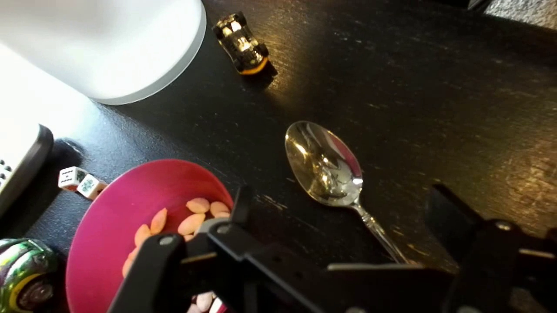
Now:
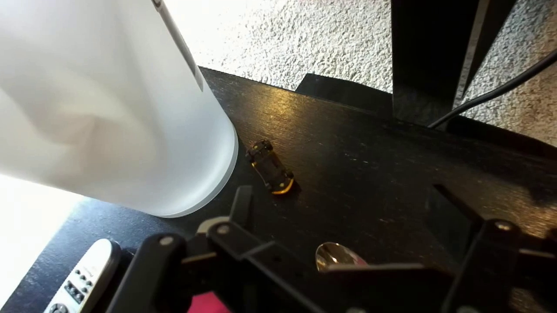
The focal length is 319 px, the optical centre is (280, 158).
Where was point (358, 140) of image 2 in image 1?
[352, 18]
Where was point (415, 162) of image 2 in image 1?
[420, 41]
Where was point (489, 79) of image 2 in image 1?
hidden
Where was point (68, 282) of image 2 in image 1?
out of view
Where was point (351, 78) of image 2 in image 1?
hidden
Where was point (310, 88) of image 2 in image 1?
hidden
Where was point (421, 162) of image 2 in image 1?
[427, 40]
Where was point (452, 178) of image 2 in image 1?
[464, 57]
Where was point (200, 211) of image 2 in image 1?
[153, 96]
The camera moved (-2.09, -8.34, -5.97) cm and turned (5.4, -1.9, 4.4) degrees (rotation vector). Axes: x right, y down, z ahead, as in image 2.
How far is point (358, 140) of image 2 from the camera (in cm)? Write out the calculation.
In image 1: (352, 18)
Lens distortion: small
Without the rotation = (352, 18) rotated by (-5.4, 1.9, -4.4) degrees = (351, 46)
Parallax in y = 46 - 140 = -94 px
Pixels from centre = 46 - 158 = -112 px
Depth = (focal length · move down - pixels from centre · move ahead) / parallax = (319 · (-8.34) - (-112) · (-5.97)) / (-94) = (-2660.46 - 668.64) / (-94) = -3329.1 / (-94) = 35.4 cm
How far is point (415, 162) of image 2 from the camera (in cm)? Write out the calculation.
In image 1: (420, 41)
Lens distortion: small
Without the rotation = (420, 41) rotated by (-5.4, 1.9, -4.4) degrees = (420, 62)
Parallax in y = 62 - 162 = -100 px
Pixels from centre = 62 - 158 = -96 px
Depth = (focal length · move down - pixels from centre · move ahead) / parallax = (319 · (-8.34) - (-96) · (-5.97)) / (-100) = (-2660.46 - 573.12) / (-100) = -3233.58 / (-100) = 32.3 cm
